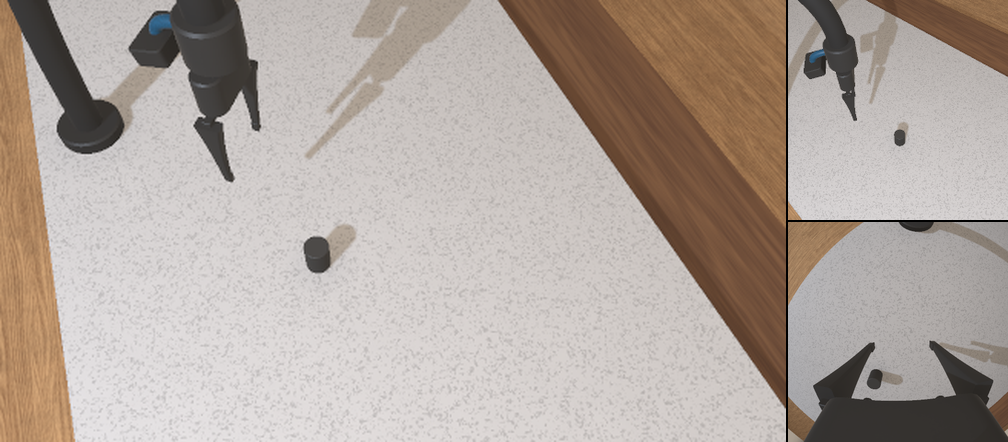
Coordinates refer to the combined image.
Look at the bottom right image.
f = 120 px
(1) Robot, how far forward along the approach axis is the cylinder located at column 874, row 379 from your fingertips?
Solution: About 6.1 cm.
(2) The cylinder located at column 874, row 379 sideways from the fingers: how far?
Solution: 6.0 cm to the left.
